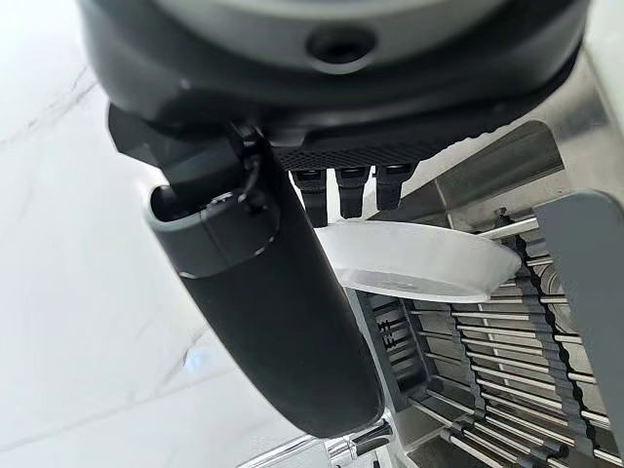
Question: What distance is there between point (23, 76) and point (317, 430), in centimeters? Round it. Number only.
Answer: 72

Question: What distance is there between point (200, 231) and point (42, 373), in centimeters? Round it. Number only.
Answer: 55

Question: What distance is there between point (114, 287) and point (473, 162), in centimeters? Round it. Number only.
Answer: 52

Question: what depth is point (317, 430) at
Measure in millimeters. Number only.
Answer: 81

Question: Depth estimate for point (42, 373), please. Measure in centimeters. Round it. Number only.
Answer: 42

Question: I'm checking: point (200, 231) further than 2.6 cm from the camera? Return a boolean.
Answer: True

